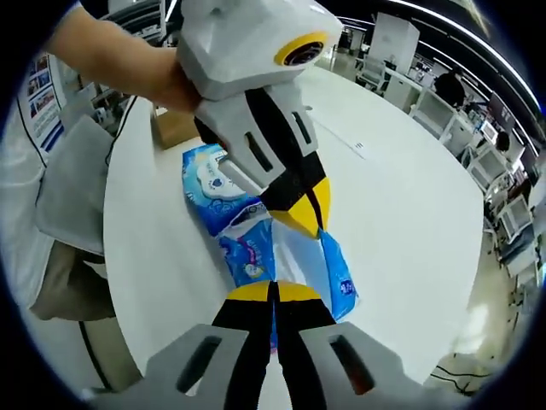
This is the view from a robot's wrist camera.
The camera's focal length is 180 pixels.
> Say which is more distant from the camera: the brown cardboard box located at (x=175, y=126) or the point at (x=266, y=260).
brown cardboard box located at (x=175, y=126)
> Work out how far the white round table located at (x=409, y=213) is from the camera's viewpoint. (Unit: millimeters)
287
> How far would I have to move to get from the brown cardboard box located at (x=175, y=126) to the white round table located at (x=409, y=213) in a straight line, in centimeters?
53.0
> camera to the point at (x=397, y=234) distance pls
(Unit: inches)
10.3
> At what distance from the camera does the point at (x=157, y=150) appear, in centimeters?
35.7
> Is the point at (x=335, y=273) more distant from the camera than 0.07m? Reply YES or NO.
YES
